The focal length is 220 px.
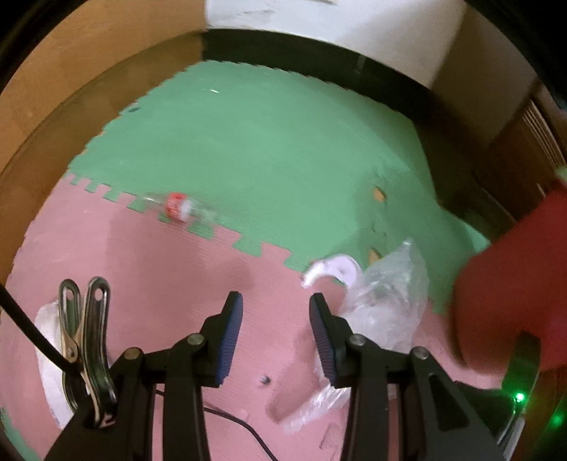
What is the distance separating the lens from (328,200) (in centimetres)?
28.0

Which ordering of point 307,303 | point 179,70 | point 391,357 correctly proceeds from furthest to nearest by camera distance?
point 179,70 > point 307,303 > point 391,357

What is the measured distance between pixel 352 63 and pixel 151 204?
59.8 cm

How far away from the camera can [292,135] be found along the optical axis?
0.33m

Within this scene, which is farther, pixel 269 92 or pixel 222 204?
pixel 269 92

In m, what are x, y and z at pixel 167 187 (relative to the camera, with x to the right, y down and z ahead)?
(-0.143, -0.073, 0.258)

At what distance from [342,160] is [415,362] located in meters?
0.32

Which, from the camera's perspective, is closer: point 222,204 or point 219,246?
point 219,246

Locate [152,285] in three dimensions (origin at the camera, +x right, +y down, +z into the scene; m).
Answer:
(-0.130, 0.046, 0.203)

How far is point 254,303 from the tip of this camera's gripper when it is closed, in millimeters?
87

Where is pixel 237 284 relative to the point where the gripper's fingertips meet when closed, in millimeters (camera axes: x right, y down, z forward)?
(-37, 9, 87)

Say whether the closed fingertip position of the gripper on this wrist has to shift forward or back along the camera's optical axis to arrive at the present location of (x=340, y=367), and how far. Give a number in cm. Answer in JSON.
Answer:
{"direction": "back", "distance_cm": 6.2}

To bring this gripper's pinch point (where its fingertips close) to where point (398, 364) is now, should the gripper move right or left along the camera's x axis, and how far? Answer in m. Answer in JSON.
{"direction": "right", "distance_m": 0.049}

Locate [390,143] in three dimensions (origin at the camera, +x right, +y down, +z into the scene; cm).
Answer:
(24.7, -20.9, 37.8)

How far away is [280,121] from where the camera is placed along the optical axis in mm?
349

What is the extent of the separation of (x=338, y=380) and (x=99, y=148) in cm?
47.2

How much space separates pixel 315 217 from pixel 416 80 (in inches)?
21.53

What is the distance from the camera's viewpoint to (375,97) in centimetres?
47.6

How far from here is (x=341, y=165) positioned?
0.32m

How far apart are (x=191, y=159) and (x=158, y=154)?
0.06 metres

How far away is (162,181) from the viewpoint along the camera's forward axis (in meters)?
0.26

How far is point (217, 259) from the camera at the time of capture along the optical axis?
0.23 m

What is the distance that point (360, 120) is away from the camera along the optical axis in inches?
15.74

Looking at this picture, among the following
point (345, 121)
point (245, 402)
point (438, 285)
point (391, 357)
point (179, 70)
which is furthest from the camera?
point (179, 70)

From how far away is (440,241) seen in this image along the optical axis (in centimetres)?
28.2

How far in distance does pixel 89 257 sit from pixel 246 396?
9.74 inches

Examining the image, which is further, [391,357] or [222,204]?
[222,204]
